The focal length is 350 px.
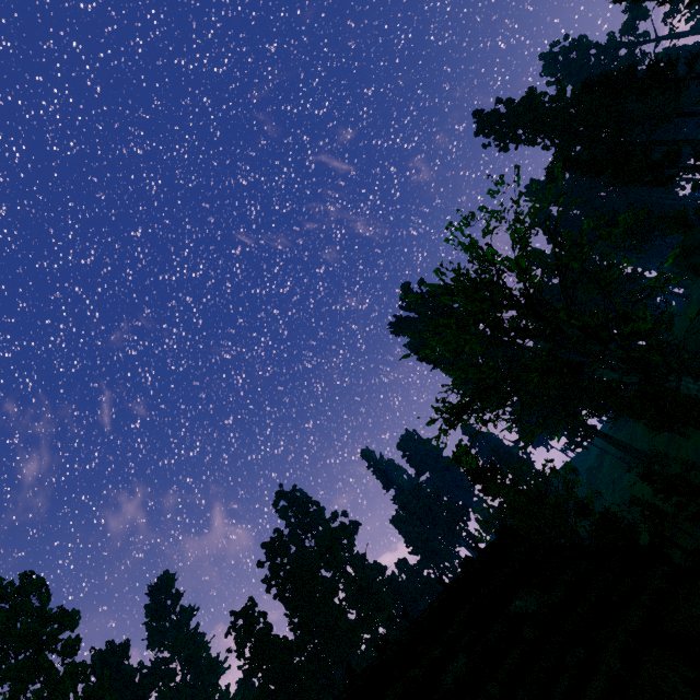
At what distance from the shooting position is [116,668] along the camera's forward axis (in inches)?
3113

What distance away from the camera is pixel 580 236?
36.8 feet

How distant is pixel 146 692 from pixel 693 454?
11084cm

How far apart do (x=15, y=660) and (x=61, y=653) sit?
6.63 meters

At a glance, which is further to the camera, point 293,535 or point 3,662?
point 293,535

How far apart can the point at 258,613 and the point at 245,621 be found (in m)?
2.47

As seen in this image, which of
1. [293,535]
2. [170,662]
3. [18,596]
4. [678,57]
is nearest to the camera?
[678,57]

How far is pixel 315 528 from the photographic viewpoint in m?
79.1

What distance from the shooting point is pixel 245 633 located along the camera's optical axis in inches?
2256

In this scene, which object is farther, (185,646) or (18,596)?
(185,646)

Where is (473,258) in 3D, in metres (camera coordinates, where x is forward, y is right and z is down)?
(14.41, 5.07, -3.76)

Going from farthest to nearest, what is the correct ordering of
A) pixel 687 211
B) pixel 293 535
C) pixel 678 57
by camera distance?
pixel 293 535
pixel 687 211
pixel 678 57

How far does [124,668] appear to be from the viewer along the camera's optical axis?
7856 cm

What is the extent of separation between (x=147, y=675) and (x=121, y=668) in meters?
9.35

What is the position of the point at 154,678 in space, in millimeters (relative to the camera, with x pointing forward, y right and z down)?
(73750, -41139, 69256)

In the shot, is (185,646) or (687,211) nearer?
(687,211)

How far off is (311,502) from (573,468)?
6258 centimetres

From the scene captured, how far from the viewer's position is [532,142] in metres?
58.6

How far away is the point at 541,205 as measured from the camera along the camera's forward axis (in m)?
14.2

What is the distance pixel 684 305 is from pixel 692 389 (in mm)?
86154

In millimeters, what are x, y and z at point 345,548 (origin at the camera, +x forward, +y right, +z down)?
(65500, -921, 37151)

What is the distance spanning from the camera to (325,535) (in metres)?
68.0

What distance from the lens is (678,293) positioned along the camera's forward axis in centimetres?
6906
